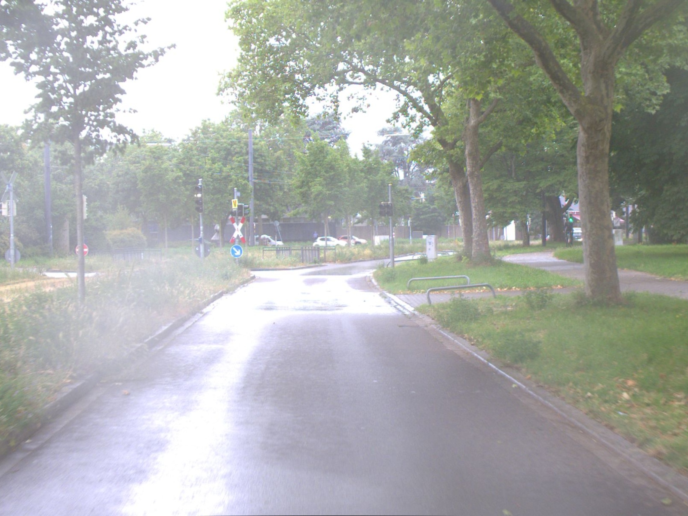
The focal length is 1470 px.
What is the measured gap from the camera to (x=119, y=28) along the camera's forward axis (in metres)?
20.5

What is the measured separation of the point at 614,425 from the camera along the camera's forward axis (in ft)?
38.0

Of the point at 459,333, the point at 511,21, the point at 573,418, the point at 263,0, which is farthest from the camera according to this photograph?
the point at 263,0

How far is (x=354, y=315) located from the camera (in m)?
27.9

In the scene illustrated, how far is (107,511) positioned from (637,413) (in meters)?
5.55

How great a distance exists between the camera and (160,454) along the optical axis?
10344 mm

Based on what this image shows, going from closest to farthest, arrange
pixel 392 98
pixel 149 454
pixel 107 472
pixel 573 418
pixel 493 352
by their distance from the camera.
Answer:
pixel 107 472 → pixel 149 454 → pixel 573 418 → pixel 493 352 → pixel 392 98

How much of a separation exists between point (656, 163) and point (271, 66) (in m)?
14.7

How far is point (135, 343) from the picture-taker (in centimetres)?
1758

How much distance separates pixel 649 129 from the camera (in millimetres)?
55198

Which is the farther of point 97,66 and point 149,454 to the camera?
point 97,66

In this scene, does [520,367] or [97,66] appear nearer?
[520,367]

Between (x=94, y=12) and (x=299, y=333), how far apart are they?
6080mm

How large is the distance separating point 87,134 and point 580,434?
1065cm

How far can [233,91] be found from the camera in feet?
174

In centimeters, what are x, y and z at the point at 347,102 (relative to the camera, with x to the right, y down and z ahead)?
(12, -593, 5661)

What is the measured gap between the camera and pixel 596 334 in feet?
62.9

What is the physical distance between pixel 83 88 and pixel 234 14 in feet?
111

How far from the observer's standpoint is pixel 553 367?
52.0ft

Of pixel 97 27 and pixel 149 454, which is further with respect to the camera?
pixel 97 27

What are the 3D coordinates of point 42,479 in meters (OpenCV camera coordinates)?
(-1.88, 1.37, 9.16)

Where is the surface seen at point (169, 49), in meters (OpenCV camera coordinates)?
(-2.49, -2.95, 20.93)

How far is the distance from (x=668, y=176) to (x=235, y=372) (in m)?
39.9
